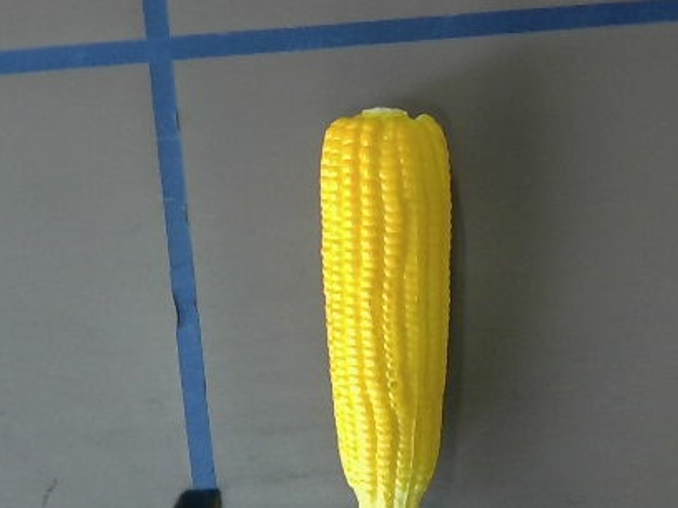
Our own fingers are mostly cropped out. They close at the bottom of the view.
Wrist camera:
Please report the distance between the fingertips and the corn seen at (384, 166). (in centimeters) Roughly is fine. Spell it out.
fifteen centimetres

